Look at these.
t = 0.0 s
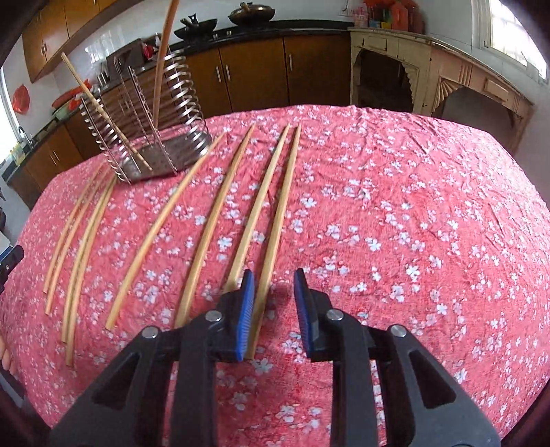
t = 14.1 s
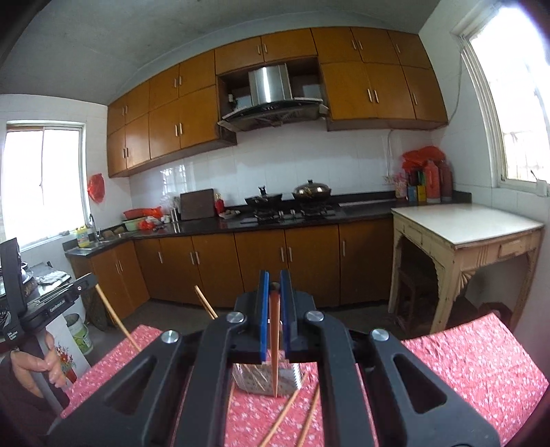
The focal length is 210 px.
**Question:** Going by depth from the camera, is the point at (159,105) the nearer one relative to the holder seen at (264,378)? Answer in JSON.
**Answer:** {"value": false}

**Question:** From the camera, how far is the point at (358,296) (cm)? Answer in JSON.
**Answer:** {"value_cm": 146.4}

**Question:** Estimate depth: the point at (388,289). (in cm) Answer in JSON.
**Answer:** {"value_cm": 140.6}

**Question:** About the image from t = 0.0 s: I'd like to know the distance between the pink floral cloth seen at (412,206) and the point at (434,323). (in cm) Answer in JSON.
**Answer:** {"value_cm": 10.5}

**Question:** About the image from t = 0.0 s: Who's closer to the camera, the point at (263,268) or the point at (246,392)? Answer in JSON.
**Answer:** {"value": "point at (246,392)"}

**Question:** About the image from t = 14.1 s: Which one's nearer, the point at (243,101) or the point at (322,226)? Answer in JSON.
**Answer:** {"value": "point at (322,226)"}

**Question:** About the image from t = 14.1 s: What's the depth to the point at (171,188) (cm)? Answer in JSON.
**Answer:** {"value_cm": 217.6}

